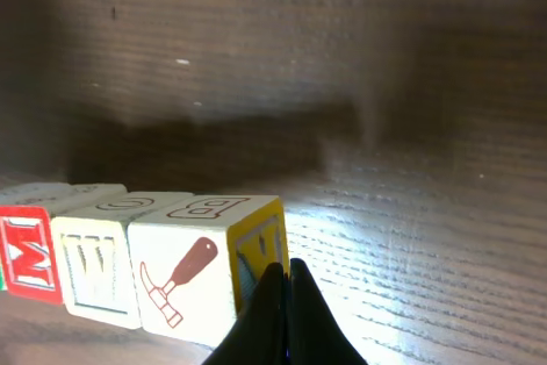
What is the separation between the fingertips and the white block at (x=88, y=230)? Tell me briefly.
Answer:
Looks like 0.049 metres.
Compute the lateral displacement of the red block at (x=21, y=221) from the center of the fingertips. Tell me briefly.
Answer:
About 0.075 metres left, I think.
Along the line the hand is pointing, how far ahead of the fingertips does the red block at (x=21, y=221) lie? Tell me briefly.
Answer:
About 0.020 metres.
